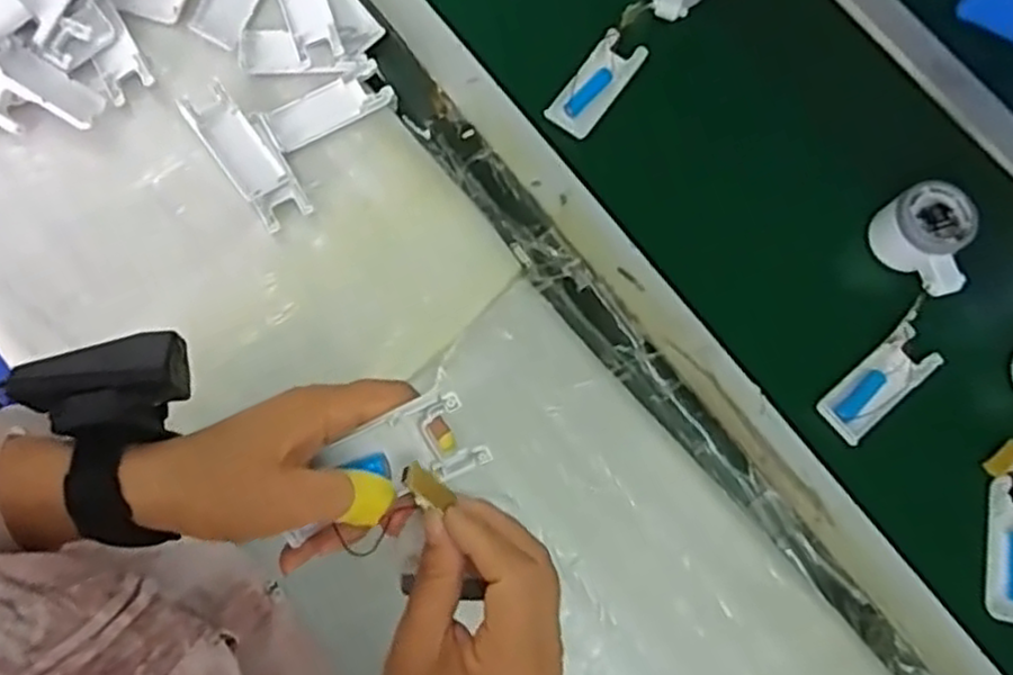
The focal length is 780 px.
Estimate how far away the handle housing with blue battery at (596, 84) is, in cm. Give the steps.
Endpoints: (644, 46), (572, 137)
Physical size ≈ 9.9 cm
Size in pixels = √((644 − 572)² + (137 − 46)²) = 116 px
Depth = focal length × physical size ÷ size in pixels = 780 × 9.9 ÷ 116 = 66.6 cm
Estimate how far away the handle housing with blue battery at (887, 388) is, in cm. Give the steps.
Endpoints: (820, 416), (914, 329)
Physical size ≈ 9.9 cm
Size in pixels = √((914 − 820)² + (416 − 329)²) = 128 px
Depth = focal length × physical size ÷ size in pixels = 780 × 9.9 ÷ 128 = 60.3 cm
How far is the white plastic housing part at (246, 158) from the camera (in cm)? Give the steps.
Endpoints: (214, 84), (309, 214)
Physical size ≈ 12.7 cm
Size in pixels = √((309 − 214)² + (214 − 84)²) = 161 px
Depth = focal length × physical size ÷ size in pixels = 780 × 12.7 ÷ 161 = 61.5 cm
